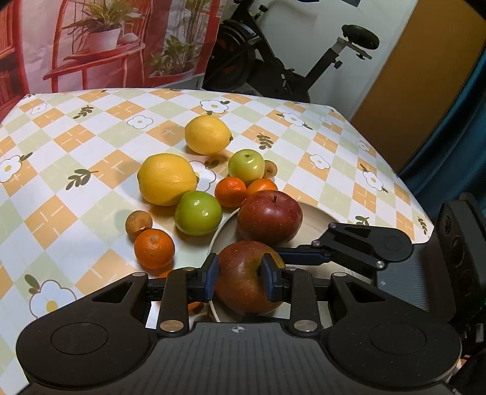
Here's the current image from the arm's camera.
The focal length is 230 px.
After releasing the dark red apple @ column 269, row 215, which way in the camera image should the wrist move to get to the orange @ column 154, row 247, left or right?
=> Left.
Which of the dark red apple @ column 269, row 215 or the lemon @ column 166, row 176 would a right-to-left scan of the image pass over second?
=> The lemon.
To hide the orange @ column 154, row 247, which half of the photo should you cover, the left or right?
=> Left.
